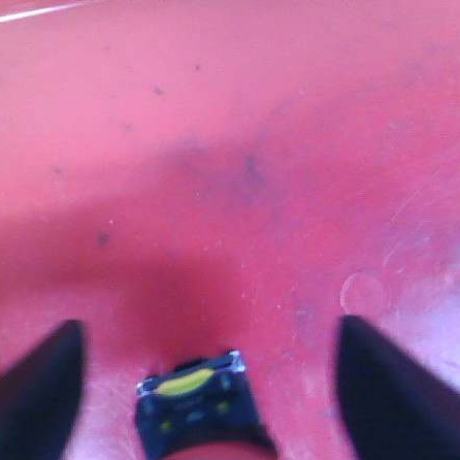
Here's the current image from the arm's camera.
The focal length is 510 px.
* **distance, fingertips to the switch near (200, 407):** 39 mm
